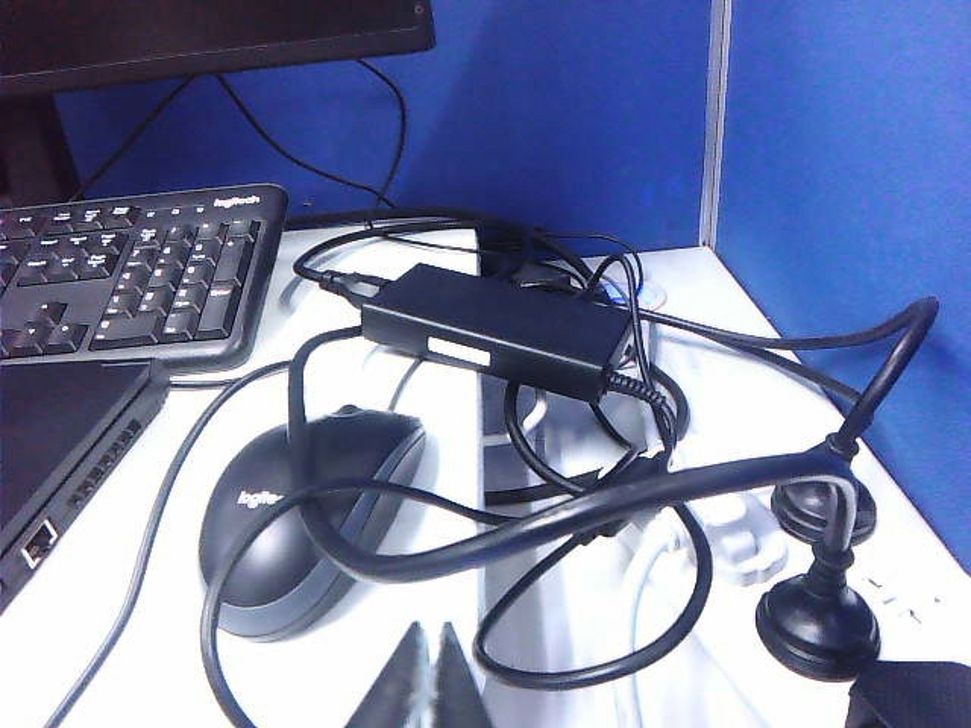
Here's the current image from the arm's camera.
[request] How much left-right adjustment before the fingers are lined up with the mouse at (310, 514)? Round it. Answer in a sentence.
[reply] Compared with the fingertips, the mouse at (310, 514) sits off to the side by 5cm left.
[request] Along the gripper's forward direction, how far do the fingertips have left to the mouse at (310, 514)? Round it. Answer in a sentence.
[reply] Counting only the direction the gripper points, the mouse at (310, 514) is ahead of the jaw tips by 8cm.
